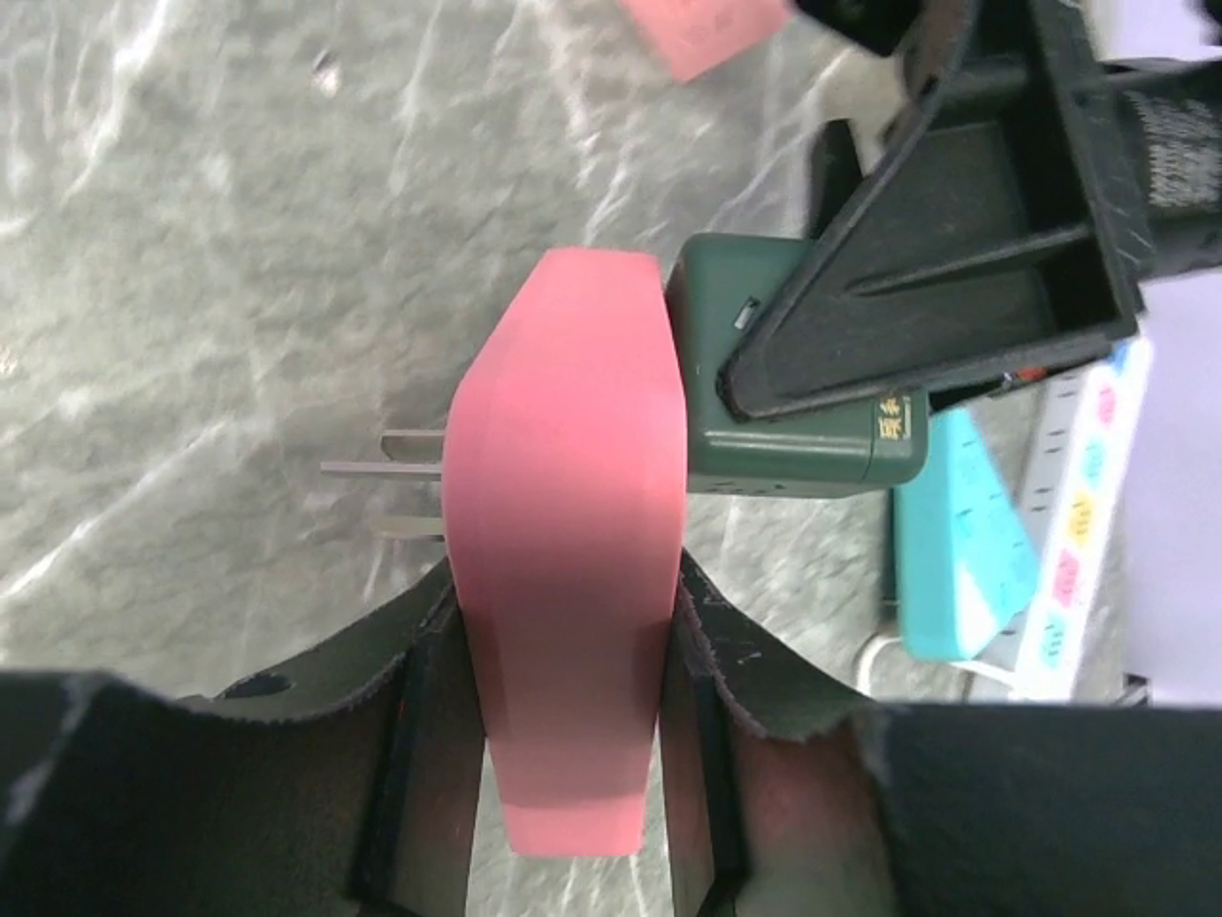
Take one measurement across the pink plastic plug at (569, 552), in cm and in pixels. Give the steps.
Actual span ≈ 3.0 cm
Opposite edges: (449, 552), (680, 552)
Span in pixels = 680 - 449 = 231 px
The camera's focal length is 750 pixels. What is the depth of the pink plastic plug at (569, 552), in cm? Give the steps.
Distance = focal length * actual span / span in pixels = 750 * 3.0 / 231 = 9.7 cm
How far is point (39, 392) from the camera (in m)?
0.19
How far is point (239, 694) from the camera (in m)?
0.07
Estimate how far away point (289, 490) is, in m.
0.23
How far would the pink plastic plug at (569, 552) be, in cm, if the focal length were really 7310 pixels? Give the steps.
Distance = focal length * actual span / span in pixels = 7310 * 3.0 / 231 = 94.9 cm
